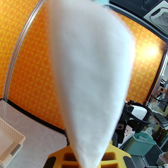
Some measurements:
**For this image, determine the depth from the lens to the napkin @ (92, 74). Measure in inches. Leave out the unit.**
1.5

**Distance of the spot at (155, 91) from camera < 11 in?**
no

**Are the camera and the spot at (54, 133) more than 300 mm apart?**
yes

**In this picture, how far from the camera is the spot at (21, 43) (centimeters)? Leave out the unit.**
65.5

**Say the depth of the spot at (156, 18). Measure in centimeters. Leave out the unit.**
144.2

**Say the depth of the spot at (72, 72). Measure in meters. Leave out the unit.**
0.038

